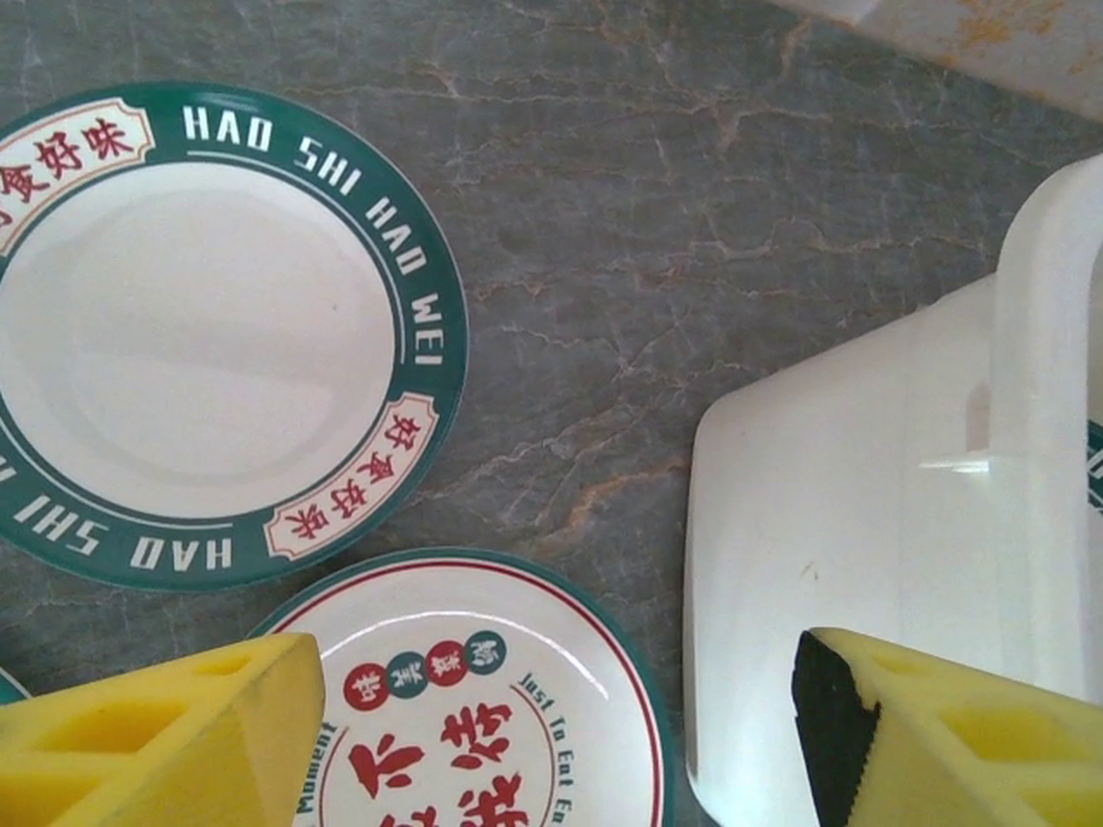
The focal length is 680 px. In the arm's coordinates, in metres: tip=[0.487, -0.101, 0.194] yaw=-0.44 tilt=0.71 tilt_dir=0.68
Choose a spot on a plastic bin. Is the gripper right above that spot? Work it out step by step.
Plastic bin: at (890, 490)
Spot straight below the gripper: (400, 587)
Offset right in the picture ≈ 0.108 m
Offset up in the picture ≈ 0.027 m
Picture right, in the arm's axes = (cos(yaw), sin(yaw)) = (cos(-0.44), sin(-0.44)) = (0.905, -0.426)
Picture up, in the arm's axes = (-sin(yaw), cos(yaw)) = (0.426, 0.905)
Move = offset right × picture right + offset up × picture up = 0.108 × (0.905, -0.426) + 0.027 × (0.426, 0.905) = (0.109, -0.022) m
New position = tip + move = (0.487, -0.101) + (0.109, -0.022) = (0.596, -0.123) m
Distance to move = √(0.109² + (-0.022)²) = 0.111 m
Lined up (within 0.02 m)? 0.111 ≥ 0.02, so no
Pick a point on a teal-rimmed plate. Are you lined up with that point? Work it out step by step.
Teal-rimmed plate: at (235, 314)
Spot straight below the gripper: (400, 587)
Offset right in the picture ≈ -0.061 m
Offset up in the picture ≈ 0.099 m
Picture right, in the arm's axes = (cos(yaw), sin(yaw)) = (cos(-0.44), sin(-0.44)) = (0.905, -0.426)
Picture up, in the arm's axes = (-sin(yaw), cos(yaw)) = (0.426, 0.905)
Move = offset right × picture right + offset up × picture up = -0.061 × (0.905, -0.426) + 0.099 × (0.426, 0.905) = (-0.013, 0.116) m
New position = tip + move = (0.487, -0.101) + (-0.013, 0.116) = (0.474, 0.015) m
Distance to move = √((-0.013)² + 0.116²) = 0.117 m
Lined up (within 0.02 m)? 0.117 ≥ 0.02, so no
